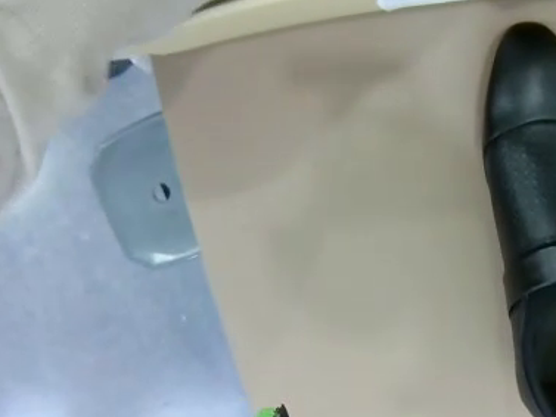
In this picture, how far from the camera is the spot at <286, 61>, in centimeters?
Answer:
36.0 cm
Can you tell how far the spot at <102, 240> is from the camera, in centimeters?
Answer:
148.8 cm
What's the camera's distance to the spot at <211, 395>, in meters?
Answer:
1.533 m
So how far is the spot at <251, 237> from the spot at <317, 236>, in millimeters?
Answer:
51 mm
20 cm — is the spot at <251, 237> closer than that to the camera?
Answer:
No
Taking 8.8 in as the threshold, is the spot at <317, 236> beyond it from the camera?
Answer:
Yes
